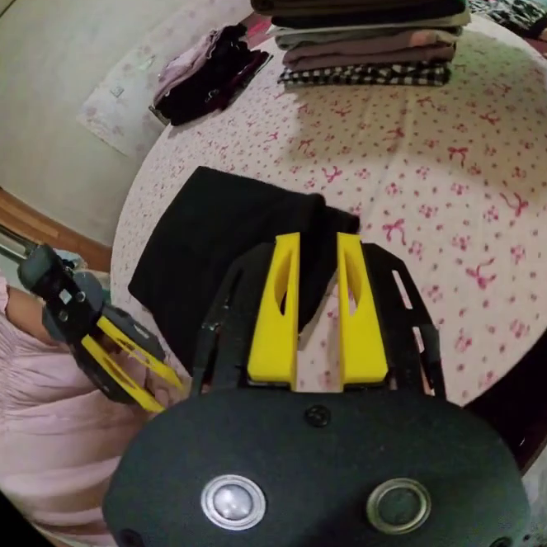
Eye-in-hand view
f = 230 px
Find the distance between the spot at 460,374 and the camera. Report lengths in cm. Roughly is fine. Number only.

18

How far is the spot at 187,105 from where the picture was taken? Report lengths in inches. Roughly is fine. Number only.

29

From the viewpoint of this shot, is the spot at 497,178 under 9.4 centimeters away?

No

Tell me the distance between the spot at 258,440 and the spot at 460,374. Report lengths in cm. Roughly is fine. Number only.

24

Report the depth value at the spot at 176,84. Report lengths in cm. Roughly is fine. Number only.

64

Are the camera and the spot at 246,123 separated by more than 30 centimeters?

Yes

